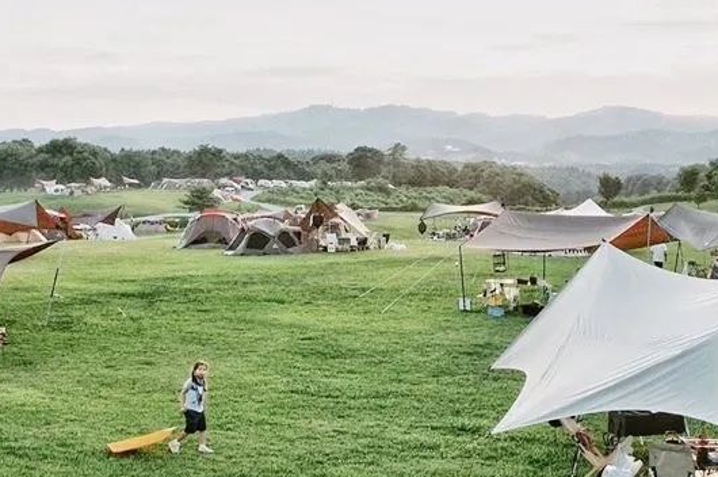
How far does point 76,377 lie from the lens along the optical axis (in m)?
16.8

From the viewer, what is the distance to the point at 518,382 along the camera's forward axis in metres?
16.1

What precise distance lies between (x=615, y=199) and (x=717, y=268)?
51732 mm

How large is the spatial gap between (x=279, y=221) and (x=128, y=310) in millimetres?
17276

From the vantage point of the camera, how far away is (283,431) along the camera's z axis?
13.4 meters

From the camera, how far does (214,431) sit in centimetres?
1343

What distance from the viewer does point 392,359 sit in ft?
59.6

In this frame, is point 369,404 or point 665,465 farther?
point 369,404

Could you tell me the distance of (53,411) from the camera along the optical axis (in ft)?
47.5

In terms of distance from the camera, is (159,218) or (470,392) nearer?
(470,392)

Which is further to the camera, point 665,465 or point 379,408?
point 379,408

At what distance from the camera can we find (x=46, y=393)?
615 inches

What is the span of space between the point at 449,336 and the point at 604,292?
24.6ft

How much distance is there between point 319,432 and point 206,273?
1684cm

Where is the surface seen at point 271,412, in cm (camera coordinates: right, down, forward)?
(-127, 253, 1445)

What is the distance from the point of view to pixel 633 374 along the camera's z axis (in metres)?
10.4

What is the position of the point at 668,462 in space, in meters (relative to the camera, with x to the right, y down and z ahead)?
(3.38, 2.44, 10.75)

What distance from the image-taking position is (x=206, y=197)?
73881 millimetres

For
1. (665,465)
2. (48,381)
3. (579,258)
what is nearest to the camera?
(665,465)

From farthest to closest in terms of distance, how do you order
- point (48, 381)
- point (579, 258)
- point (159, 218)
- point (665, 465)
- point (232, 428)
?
point (159, 218) → point (579, 258) → point (48, 381) → point (232, 428) → point (665, 465)

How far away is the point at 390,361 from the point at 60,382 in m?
5.78

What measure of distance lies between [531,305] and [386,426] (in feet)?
34.9

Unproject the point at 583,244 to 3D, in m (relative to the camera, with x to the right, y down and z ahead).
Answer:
(4.85, 0.13, 21.01)
